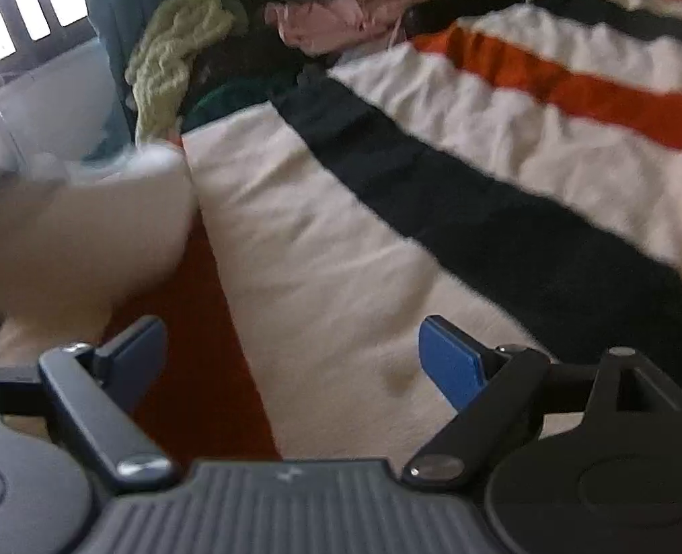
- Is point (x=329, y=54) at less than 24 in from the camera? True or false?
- False.
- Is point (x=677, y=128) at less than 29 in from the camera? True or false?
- True.
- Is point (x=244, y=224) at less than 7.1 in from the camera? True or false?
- False.
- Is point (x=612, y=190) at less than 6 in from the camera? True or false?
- False.
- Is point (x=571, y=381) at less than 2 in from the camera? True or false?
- False.
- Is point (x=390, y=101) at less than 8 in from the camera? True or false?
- False.
